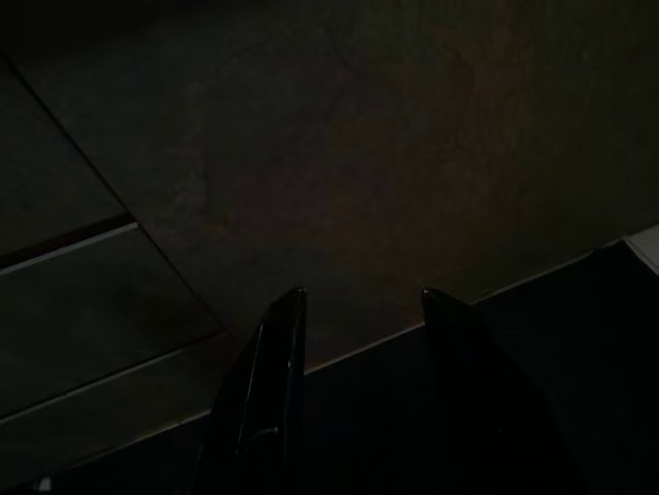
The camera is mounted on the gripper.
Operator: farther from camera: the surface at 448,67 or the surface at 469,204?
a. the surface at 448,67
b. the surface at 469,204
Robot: b
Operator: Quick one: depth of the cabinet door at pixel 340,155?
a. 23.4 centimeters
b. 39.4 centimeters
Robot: b
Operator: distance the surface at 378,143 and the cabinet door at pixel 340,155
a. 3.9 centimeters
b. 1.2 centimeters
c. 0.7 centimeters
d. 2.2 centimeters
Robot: a
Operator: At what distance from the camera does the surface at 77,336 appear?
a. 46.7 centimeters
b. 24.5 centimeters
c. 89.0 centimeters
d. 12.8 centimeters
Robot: a
